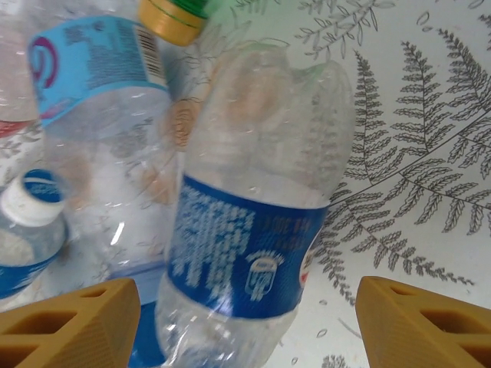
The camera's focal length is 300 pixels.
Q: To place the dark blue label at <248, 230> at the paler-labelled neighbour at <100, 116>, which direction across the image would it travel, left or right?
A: left
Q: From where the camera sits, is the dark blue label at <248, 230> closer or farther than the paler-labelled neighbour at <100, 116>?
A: closer
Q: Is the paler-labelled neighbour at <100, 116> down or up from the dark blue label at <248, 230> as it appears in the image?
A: up
